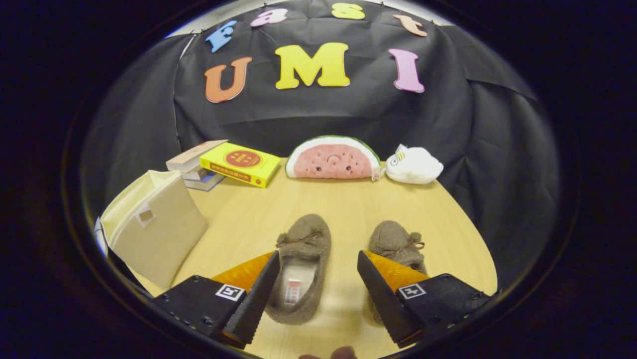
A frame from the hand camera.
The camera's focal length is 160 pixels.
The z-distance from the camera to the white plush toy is 0.434 m.
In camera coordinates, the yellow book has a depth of 0.489 m.
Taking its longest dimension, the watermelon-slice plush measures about 0.277 m.
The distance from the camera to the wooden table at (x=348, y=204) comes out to 0.404 m.
